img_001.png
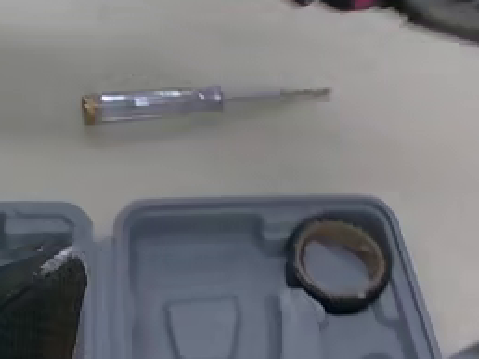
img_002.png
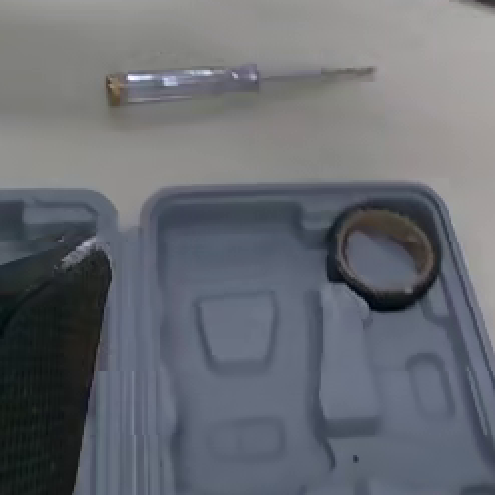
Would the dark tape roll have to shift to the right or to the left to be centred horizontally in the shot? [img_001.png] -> left
